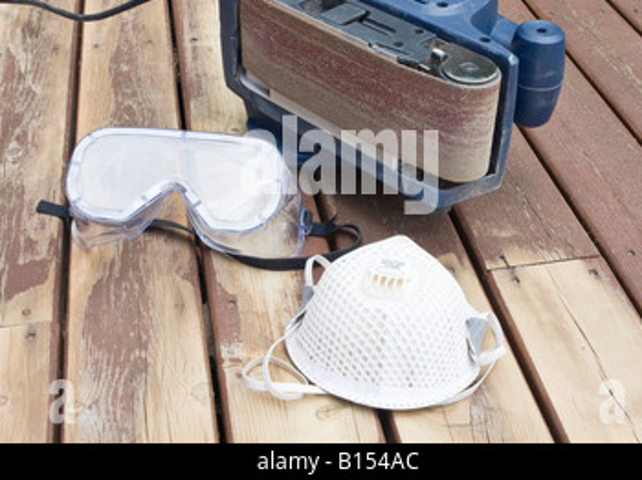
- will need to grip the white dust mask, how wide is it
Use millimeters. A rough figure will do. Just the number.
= 119
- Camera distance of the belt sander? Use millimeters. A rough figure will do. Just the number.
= 1067
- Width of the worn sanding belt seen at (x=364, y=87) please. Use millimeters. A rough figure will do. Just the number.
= 73
